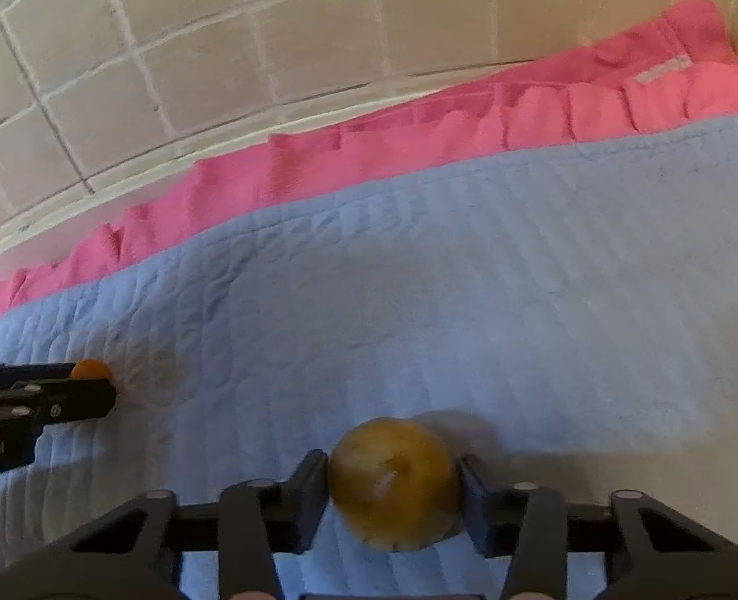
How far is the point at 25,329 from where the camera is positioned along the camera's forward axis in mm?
251

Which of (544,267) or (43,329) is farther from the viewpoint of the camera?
(43,329)

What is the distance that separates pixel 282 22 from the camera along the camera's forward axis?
0.257m

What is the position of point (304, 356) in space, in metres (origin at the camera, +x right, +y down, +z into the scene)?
(-0.028, 0.024, 0.202)

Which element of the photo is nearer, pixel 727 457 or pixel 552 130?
pixel 727 457

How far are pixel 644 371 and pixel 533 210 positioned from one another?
10.4 centimetres

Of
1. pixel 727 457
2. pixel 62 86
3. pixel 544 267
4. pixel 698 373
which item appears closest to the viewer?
pixel 727 457

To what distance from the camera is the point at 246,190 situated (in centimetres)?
27.9

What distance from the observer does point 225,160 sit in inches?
11.66

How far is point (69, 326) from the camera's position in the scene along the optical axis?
0.246m

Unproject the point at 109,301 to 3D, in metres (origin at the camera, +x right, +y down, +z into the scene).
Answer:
(-0.153, -0.002, 0.253)

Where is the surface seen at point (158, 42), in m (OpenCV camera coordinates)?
(-0.132, -0.164, 0.247)

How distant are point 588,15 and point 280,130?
0.767 ft

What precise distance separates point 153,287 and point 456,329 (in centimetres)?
16.8

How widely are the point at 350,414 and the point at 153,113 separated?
243 mm

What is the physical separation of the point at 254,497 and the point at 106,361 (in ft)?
0.586

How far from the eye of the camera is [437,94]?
0.951ft

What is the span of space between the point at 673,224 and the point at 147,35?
32.4 cm

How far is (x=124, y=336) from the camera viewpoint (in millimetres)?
232

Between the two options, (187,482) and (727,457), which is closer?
(727,457)

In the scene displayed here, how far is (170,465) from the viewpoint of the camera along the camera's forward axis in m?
0.179

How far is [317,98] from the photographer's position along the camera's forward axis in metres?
0.300

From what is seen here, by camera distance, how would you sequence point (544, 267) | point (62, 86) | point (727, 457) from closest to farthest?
point (727, 457) → point (544, 267) → point (62, 86)
